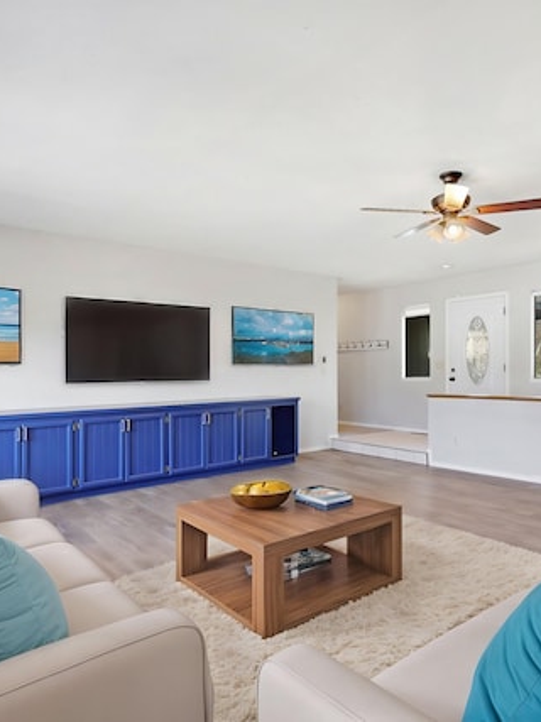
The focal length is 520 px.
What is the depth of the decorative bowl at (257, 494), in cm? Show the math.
Edge pixels: (230, 494), (290, 494)
Physical span: about 31.4 cm
Span in pixels = 290 - 230 = 60 px
Distance from the camera = focal length * physical span / span in pixels = 520 * 31.4 / 60 = 272.1 cm
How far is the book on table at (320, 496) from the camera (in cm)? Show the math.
Edge pixels: (293, 493), (353, 501)
Physical span: about 32.6 cm
Span in pixels = sqrt((353 - 293)^2 + (501 - 493)^2) = 61 px
Distance from the camera = focal length * physical span / span in pixels = 520 * 32.6 / 61 = 277.9 cm
